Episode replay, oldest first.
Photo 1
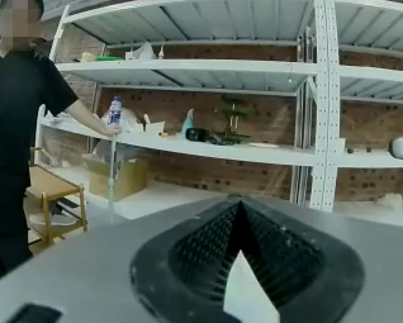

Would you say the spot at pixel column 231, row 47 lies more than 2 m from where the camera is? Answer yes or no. no
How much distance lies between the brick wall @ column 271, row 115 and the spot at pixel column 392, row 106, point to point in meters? 1.1
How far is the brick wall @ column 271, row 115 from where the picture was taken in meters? 1.4
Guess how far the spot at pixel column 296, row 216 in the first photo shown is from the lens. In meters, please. 0.1
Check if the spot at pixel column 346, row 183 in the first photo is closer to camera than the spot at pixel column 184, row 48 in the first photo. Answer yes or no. yes
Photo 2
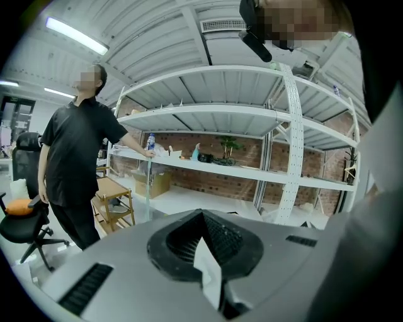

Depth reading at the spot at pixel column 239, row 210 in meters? 0.9
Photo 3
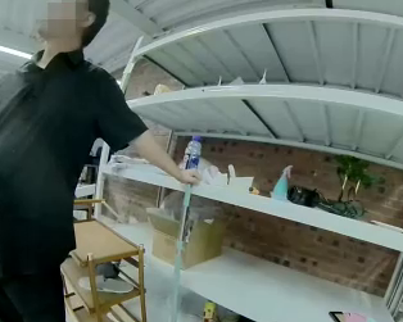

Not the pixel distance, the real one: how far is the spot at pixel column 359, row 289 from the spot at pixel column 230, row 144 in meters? 1.4
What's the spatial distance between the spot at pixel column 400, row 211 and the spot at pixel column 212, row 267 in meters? 1.2
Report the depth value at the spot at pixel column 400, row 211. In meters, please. 0.7
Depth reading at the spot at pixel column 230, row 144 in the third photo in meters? 1.6
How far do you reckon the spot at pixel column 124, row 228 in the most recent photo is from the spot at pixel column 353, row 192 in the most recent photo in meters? 1.6
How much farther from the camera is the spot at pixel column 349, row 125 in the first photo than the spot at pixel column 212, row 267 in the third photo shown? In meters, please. 0.3
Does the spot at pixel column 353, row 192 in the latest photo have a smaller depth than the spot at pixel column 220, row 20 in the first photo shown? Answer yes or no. yes
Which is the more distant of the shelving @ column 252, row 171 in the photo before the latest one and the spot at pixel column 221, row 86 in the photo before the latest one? spot at pixel column 221, row 86 in the photo before the latest one
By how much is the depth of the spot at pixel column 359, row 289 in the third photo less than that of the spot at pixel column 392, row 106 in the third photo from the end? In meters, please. 0.3
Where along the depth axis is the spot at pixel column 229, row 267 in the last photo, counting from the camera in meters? 1.0
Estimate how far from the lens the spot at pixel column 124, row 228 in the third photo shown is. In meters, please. 1.5
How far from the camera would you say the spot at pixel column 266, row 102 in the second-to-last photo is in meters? 1.0
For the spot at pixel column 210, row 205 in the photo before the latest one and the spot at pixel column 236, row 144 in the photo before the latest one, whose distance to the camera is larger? spot at pixel column 210, row 205 in the photo before the latest one
